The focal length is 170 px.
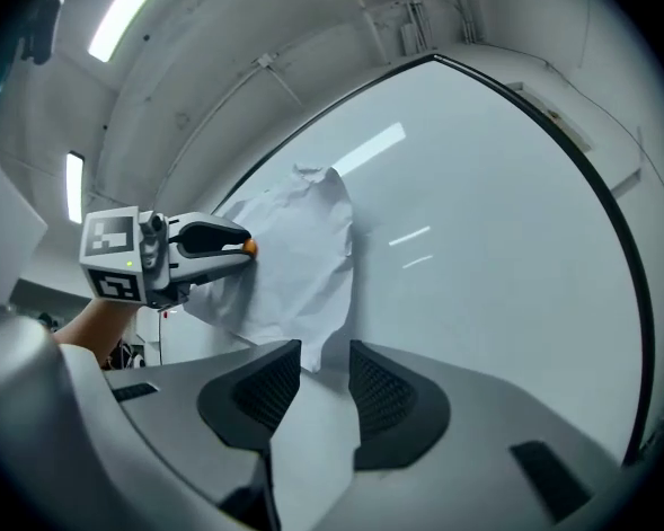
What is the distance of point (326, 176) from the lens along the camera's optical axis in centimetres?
14.7

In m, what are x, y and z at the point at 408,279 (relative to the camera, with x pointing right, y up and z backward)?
(0.056, -0.010, -0.119)

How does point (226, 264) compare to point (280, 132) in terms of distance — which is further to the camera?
point (280, 132)

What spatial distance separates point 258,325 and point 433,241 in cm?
19.5

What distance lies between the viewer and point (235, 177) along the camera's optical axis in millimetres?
1288

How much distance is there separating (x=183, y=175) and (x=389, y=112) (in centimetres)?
218.3

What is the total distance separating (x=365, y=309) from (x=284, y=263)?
9.9 cm

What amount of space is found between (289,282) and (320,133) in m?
0.213

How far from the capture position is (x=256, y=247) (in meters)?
0.215

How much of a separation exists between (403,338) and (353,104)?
0.296m

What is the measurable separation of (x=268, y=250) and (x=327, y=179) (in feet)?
0.362

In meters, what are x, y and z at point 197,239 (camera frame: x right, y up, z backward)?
(-0.191, 0.035, -0.202)

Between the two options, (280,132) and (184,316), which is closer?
(184,316)

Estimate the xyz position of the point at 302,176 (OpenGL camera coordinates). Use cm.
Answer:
(-3.4, 10.3, -18.0)

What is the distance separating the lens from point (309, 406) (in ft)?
0.447

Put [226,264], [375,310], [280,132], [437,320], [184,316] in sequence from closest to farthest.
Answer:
[437,320] < [375,310] < [226,264] < [184,316] < [280,132]

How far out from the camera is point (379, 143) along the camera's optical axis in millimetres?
152

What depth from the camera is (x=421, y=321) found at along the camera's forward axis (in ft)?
0.356

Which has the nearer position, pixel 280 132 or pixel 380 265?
pixel 380 265

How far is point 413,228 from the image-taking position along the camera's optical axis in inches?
4.85

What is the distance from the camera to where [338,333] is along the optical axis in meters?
0.133

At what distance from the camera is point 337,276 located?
0.139m

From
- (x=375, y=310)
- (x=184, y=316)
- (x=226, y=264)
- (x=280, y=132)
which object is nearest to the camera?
(x=375, y=310)
